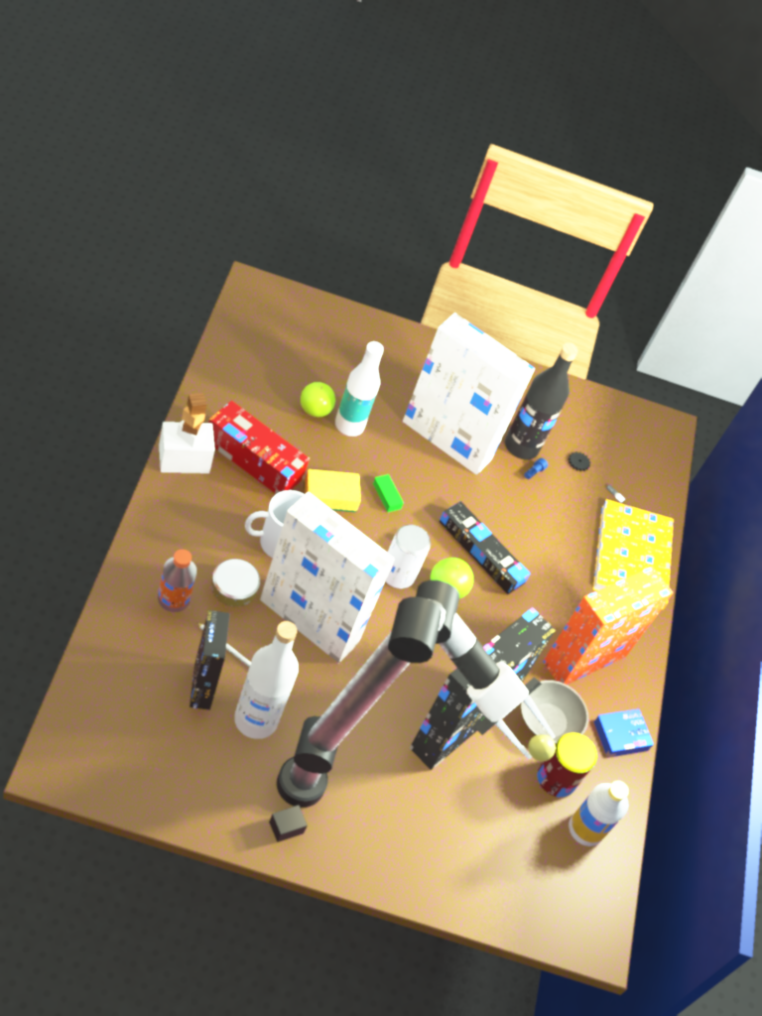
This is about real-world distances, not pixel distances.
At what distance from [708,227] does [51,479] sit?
95.44 inches

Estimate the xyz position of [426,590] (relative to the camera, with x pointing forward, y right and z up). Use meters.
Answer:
(2.093, 0.065, -0.119)

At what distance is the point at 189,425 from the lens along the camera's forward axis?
2674 millimetres

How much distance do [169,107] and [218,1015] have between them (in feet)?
9.279

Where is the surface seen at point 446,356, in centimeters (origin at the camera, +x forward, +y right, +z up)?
(277.0, 12.5, 28.7)

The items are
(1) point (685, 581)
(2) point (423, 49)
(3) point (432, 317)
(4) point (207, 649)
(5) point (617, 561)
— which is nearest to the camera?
(4) point (207, 649)

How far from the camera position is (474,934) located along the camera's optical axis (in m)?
2.364

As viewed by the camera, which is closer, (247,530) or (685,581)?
(247,530)

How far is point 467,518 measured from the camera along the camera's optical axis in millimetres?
2808

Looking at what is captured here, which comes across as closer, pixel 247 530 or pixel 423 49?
pixel 247 530

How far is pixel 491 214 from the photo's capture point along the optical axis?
4665 millimetres

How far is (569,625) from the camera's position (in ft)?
8.492

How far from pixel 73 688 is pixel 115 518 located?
1.259 metres

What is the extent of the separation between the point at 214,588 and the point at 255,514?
153 millimetres

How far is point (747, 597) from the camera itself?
2.658 meters

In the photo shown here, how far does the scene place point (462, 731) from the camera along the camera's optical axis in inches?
97.24

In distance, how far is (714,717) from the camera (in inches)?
103.11
